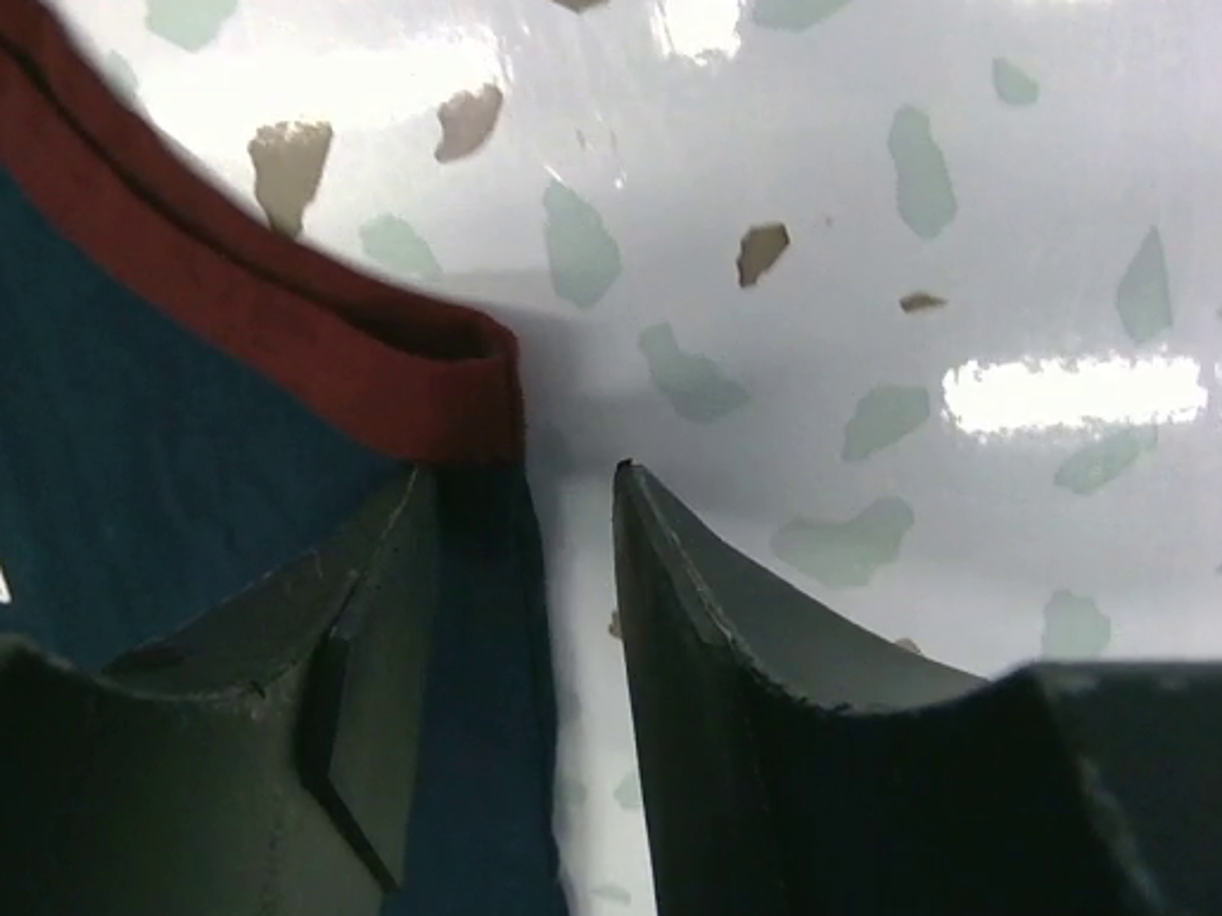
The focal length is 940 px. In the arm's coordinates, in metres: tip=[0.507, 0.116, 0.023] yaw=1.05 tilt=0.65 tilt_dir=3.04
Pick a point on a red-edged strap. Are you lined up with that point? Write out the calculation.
Red-edged strap: pixel (409, 371)
Where the gripper would land, going straight down: (540, 463)
Error right in the picture ≈ -0.020 m
Error up in the picture ≈ 0.016 m
Picture right, in the arm's axes = (cos(yaw), sin(yaw)) = (cos(1.05), sin(1.05)) = (0.498, 0.867)
Picture up, in the arm's axes = (-sin(yaw), cos(yaw)) = (-0.867, 0.498)
Move = error right × picture right + error up × picture up = -0.020 × (0.498, 0.867) + 0.016 × (-0.867, 0.498) = (-0.024, -0.009) m
Target = tip + move = (0.507, 0.116) + (-0.024, -0.009) = (0.483, 0.107) m
Length of the move = √((-0.024)² + (-0.009)²) = 0.026 m
Lined up (within 0.02 m)? 0.026 ≥ 0.02, so no
